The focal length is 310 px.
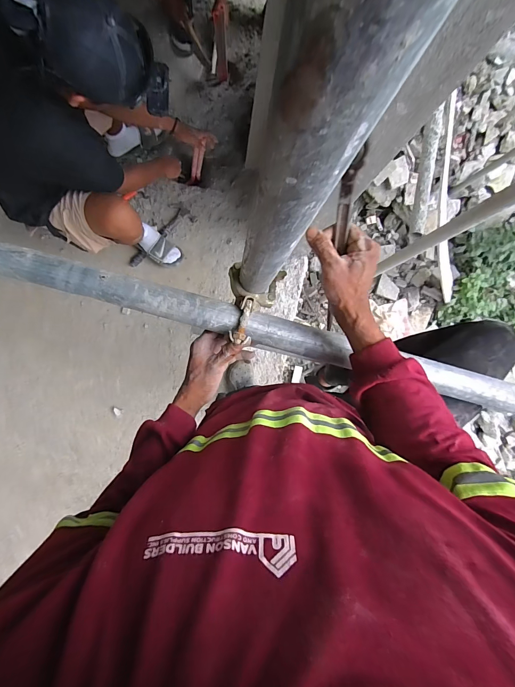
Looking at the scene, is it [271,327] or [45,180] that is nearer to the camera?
[271,327]

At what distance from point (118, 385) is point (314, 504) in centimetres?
127.2

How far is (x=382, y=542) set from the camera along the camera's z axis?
0.20m

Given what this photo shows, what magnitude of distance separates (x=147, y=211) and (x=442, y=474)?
4.612 feet

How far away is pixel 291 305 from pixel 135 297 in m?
1.03

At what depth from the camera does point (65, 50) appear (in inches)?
22.18

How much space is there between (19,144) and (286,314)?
105.8 cm

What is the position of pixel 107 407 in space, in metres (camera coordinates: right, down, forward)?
(-0.658, 0.277, 1.316)

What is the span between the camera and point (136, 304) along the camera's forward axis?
1.459 feet

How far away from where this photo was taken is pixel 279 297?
1416mm

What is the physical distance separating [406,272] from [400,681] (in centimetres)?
276.9

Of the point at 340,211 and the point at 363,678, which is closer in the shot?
the point at 363,678

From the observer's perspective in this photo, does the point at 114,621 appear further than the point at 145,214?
No

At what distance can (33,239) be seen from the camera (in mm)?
1289

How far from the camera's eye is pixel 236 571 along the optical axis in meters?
0.17

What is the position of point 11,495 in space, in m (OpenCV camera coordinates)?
(-1.079, 0.659, 1.276)

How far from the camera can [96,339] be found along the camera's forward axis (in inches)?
51.60

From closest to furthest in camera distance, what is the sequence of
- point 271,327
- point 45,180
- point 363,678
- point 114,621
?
point 363,678
point 114,621
point 271,327
point 45,180

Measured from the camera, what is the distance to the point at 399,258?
1.32 meters

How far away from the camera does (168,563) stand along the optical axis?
17.8cm

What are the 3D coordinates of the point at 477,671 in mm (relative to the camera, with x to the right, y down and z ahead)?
(93, 139, 140)

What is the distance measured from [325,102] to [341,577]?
0.716 ft

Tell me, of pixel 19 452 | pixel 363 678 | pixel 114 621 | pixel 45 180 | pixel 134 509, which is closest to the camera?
pixel 363 678
